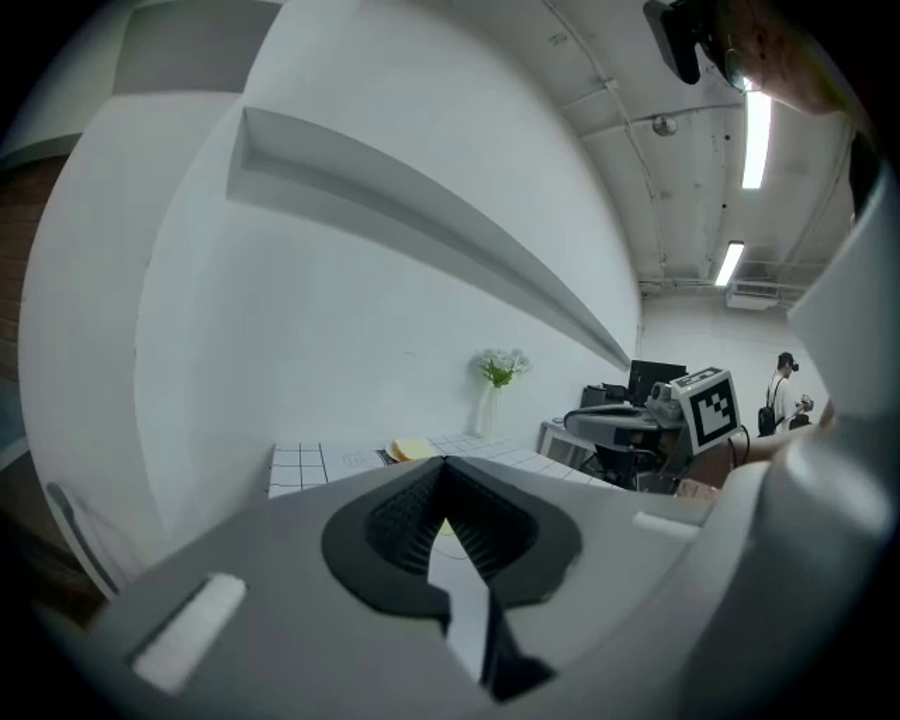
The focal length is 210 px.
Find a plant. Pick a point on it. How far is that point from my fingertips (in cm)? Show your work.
Where the fingertips would meet: pixel (461, 453), depth ~ 11.0 cm
Plant: pixel (498, 366), depth ~ 75.2 cm
Ahead = object depth - fingertip depth = 75.2 - 11.0 = 64.2 cm
Right of the fingertips ~ 17.8 cm
Down from the fingertips ~ -1.8 cm
Distance = sqrt(ahead**2 + right**2 + down**2) = sqrt(64.2**2 + 17.8**2 + (-1.8)**2) = 66.6 cm
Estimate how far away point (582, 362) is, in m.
1.57
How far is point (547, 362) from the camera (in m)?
1.17
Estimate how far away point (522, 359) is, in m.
0.75
